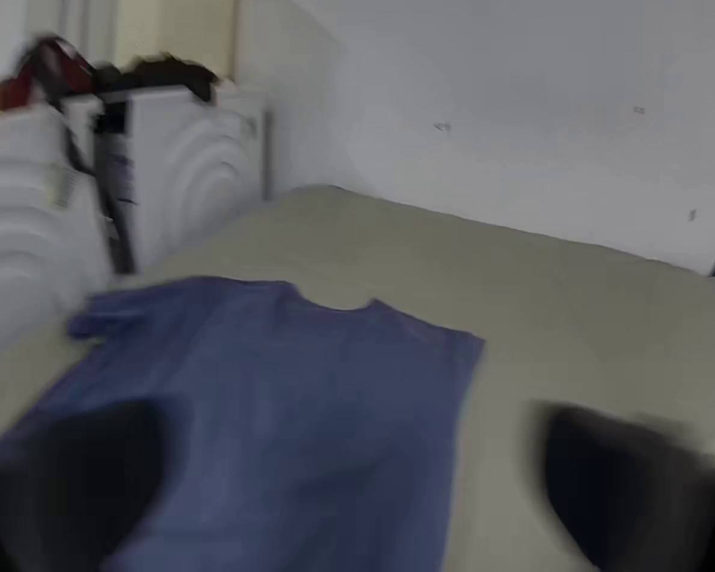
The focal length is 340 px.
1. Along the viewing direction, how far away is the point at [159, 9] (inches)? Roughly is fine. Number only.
25
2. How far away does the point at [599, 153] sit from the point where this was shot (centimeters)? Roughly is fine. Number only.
84
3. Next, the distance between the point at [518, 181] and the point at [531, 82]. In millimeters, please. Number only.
317
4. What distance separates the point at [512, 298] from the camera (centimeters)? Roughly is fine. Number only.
60
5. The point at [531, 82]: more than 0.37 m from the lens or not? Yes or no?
yes
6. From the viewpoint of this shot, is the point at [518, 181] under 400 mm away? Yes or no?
no
